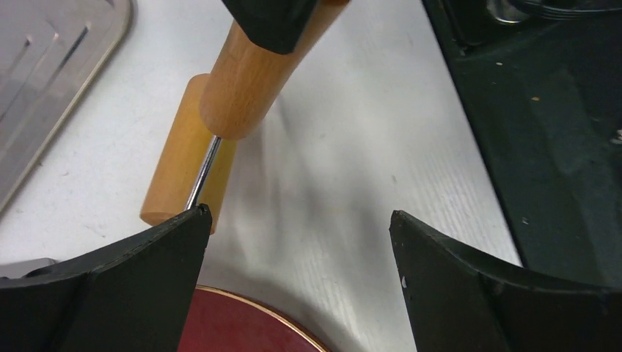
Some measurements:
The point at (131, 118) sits 10.2 inches from the camera.
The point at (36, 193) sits 10.8 inches from the camera.
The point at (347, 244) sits 8.6 inches from the camera.
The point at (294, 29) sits 3.0 inches from the camera.
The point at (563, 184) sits 7.6 inches from the camera.
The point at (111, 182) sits 10.2 inches from the camera.
